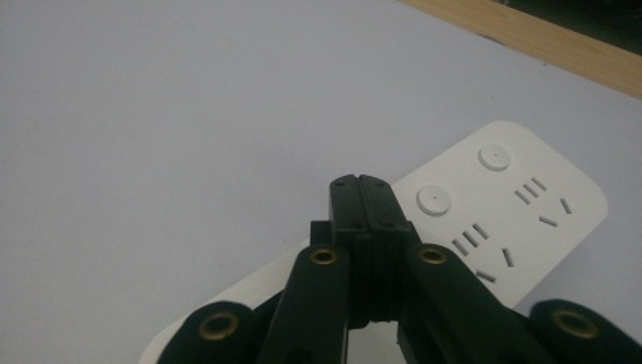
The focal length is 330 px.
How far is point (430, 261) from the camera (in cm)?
6.9
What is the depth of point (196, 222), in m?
0.166
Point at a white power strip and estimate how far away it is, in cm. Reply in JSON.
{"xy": [500, 202], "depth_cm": 14.5}
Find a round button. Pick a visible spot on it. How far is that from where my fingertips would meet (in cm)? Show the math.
Where the fingertips would meet: at (346, 200), depth ≈ 11.2 cm
Round button: at (433, 199), depth ≈ 14.2 cm
Ahead = object depth - fingertip depth = 14.2 - 11.2 = 3.0 cm
Right of the fingertips ≈ 4.0 cm
Down from the fingertips ≈ 0.1 cm
Total distance = sqrt(ahead^2 + right^2 + down^2) = sqrt(3.0^2 + 4.0^2 + 0.1^2) = 5.0 cm
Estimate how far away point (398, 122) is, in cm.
20.8
